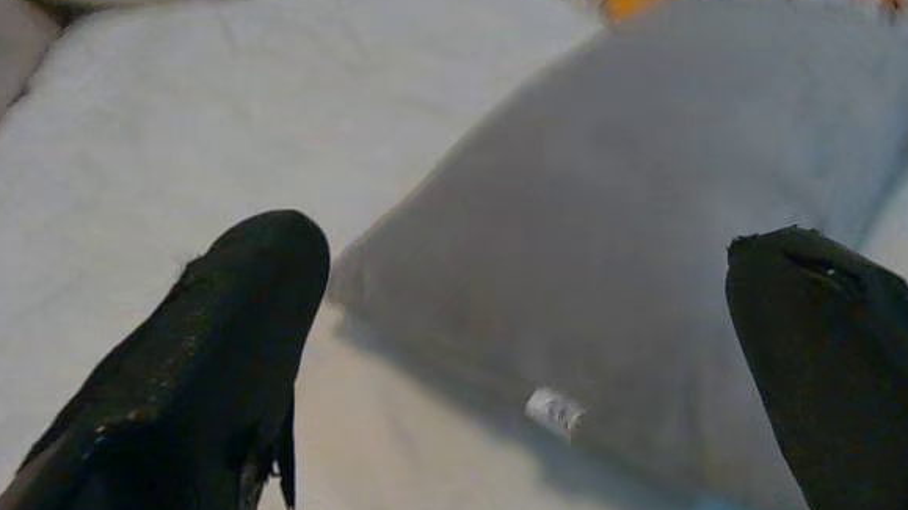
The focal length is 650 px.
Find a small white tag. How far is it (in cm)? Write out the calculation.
Pixel: (552, 410)
Edges: (530, 400), (578, 423)
Span in pixels = sqrt((578 - 530)**2 + (423 - 400)**2) = 53 px
True span ~ 2.2 cm
Depth = focal length * true span / span in pixels = 650 * 2.2 / 53 = 27.0 cm
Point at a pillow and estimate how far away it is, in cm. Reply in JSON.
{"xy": [549, 272], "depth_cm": 27.3}
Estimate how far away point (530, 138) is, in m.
0.32
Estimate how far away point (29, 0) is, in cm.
92.5
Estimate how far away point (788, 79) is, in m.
0.34
